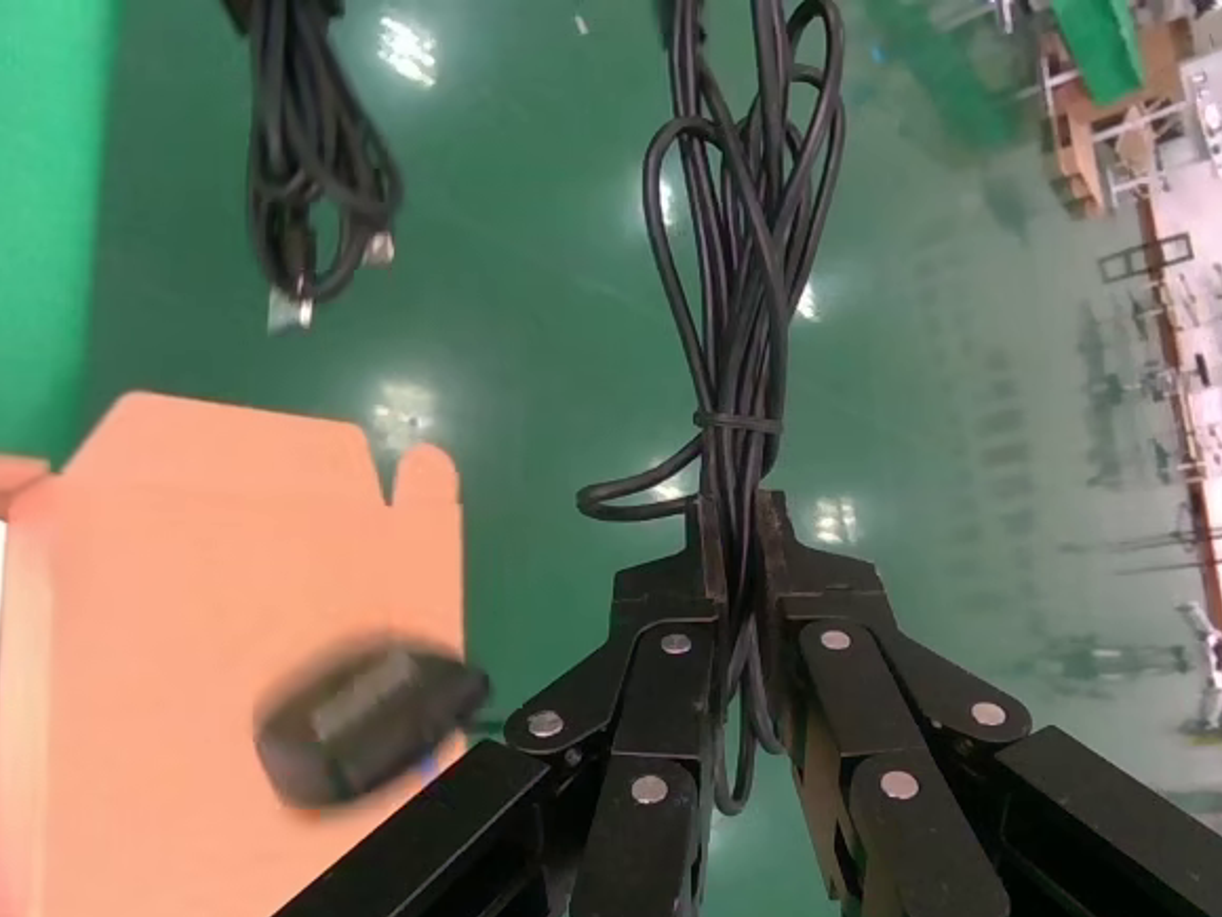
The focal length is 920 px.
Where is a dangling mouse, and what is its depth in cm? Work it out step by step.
Location: (367, 722)
Edge pixels: (268, 776), (461, 659)
Size in pixels = √((461 - 268)² + (776 - 659)²) = 226 px
True size ≈ 14.3 cm
Distance = focal length × true size / size in pixels = 920 × 14.3 / 226 = 58.2 cm
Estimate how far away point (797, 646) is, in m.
0.114
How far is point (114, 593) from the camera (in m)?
0.458
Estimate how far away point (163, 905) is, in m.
0.454
